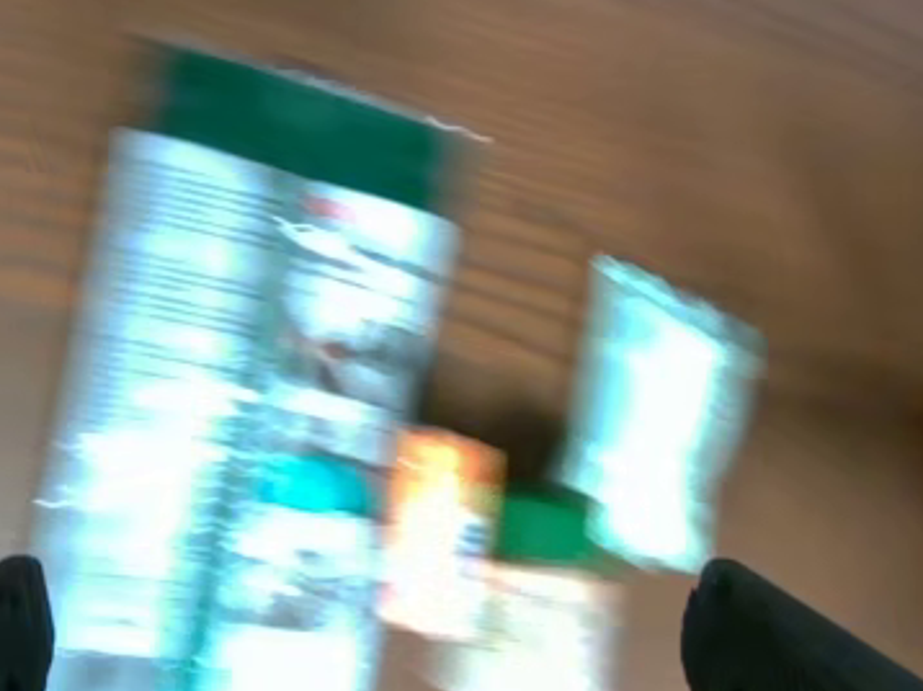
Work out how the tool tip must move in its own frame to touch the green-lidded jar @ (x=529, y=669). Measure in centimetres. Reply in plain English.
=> In gripper coordinates, the offset from the fingertips to the green-lidded jar @ (x=529, y=669) is 6.5 cm right, 19.3 cm down and 15.6 cm forward.
